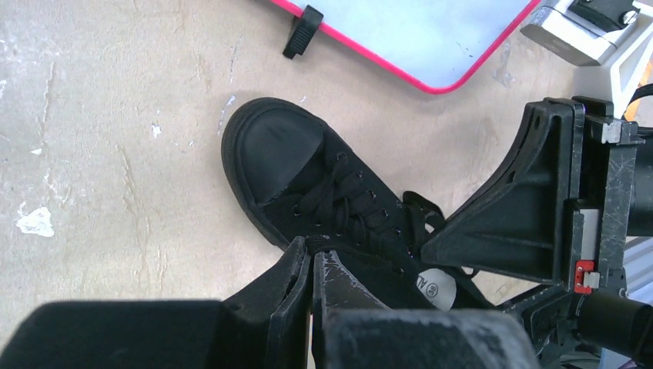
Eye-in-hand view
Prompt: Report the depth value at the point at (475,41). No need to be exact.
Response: Maybe 244 mm.

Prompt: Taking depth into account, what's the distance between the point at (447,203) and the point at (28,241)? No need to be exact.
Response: My estimate is 321 mm.

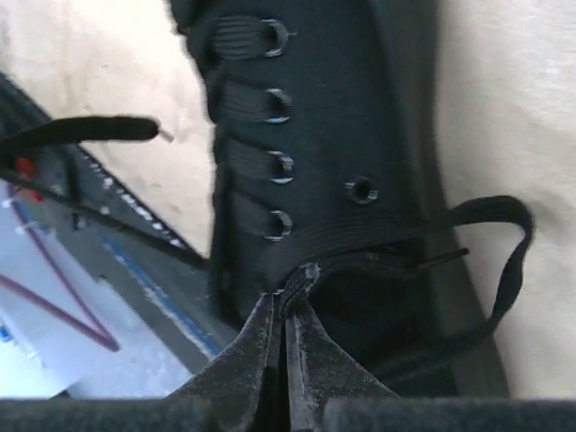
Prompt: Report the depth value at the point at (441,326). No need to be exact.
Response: Maybe 156 mm.

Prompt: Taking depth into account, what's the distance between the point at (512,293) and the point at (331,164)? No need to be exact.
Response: My estimate is 71 mm.

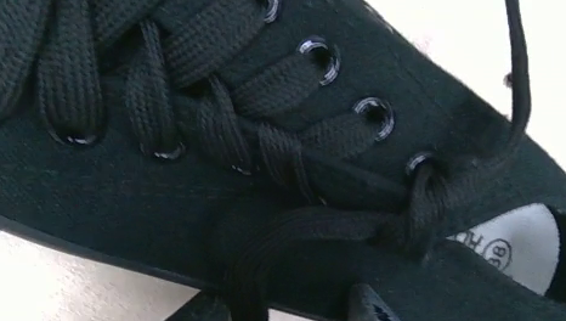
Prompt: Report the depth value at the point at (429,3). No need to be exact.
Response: Maybe 169 mm.

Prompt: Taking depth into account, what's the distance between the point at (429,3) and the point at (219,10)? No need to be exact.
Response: My estimate is 92 mm.

